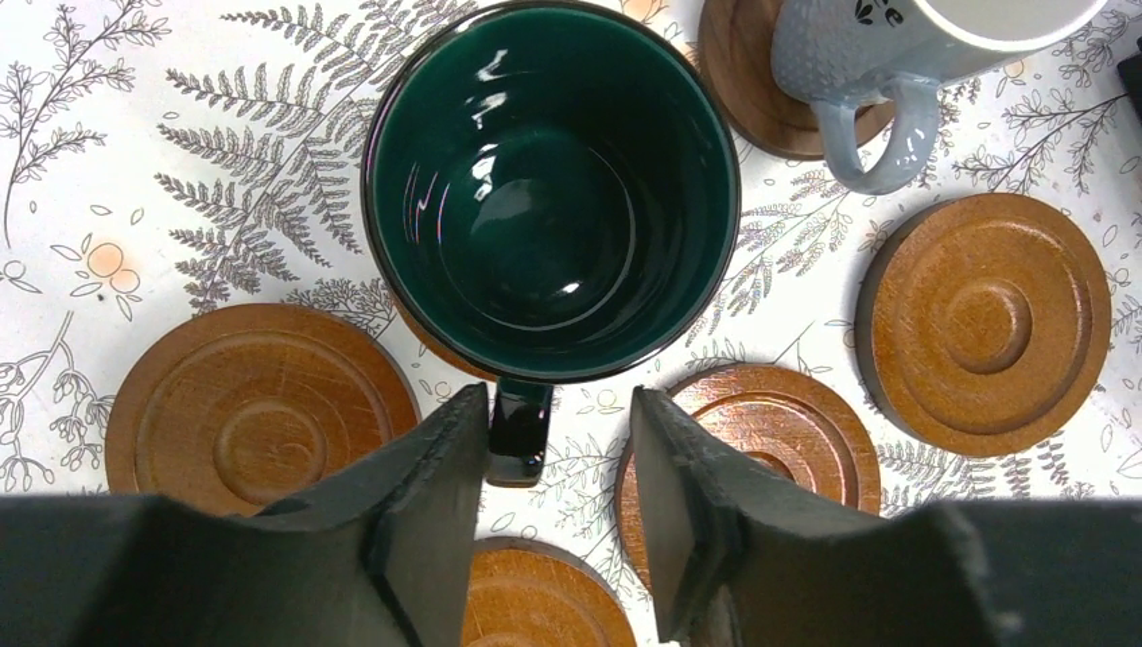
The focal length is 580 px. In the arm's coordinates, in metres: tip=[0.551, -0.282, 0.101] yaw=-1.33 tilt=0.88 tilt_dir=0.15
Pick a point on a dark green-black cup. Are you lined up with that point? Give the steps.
Dark green-black cup: at (548, 169)
Spot straight below the gripper: (544, 377)
Gap right in the picture ≈ -0.002 m
Gap up in the picture ≈ 0.071 m
Picture right, in the arm's axes = (cos(yaw), sin(yaw)) = (cos(-1.33), sin(-1.33)) = (0.238, -0.971)
Picture up, in the arm's axes = (-sin(yaw), cos(yaw)) = (0.971, 0.238)
Move = gap right × picture right + gap up × picture up = -0.002 × (0.238, -0.971) + 0.071 × (0.971, 0.238) = (0.068, 0.019) m
Target = tip + move = (0.551, -0.282) + (0.068, 0.019) = (0.619, -0.263) m
Length of the move = √(0.068² + 0.019²) = 0.071 m
Lined up (within 0.02 m)? 0.071 ≥ 0.02, so no
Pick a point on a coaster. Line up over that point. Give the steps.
Coaster: at (263, 396)
Spot straight below the gripper: (544, 377)
Gap right in the picture ≈ -0.103 m
Gap up in the picture ≈ -0.006 m
Picture right, in the arm's axes = (cos(yaw), sin(yaw)) = (cos(-1.33), sin(-1.33)) = (0.238, -0.971)
Picture up, in the arm's axes = (-sin(yaw), cos(yaw)) = (0.971, 0.238)
Move = gap right × picture right + gap up × picture up = -0.103 × (0.238, -0.971) + (-0.006) × (0.971, 0.238) = (-0.030, 0.099) m
Target = tip + move = (0.551, -0.282) + (-0.030, 0.099) = (0.521, -0.183) m
Length of the move = √((-0.030)² + 0.099²) = 0.103 m
Lined up before moving (within 0.02 m)? 0.103 ≥ 0.02, so no
